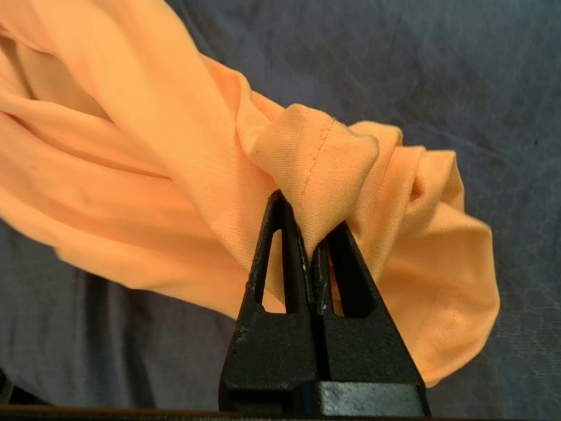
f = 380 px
What's the distance to the spot at (104, 45) from the camera position (inches)?

7.1

Is the spot at (76, 61) more than 20 inches from where the picture was taken? (Y/N)

N

How much farther from the camera is the spot at (419, 37) than the spot at (253, 179) (inches)?

1.1

How far back from the lens is the spot at (497, 303) (inches)?

6.1

Looking at this photo, what's the depth of the spot at (246, 354) (inches)?

3.0

Estimate the camera's range to the spot at (226, 197). Answer in inches.

5.8

Estimate the distance that separates the spot at (419, 37) and the spot at (226, 197). Answer in inches.

4.6

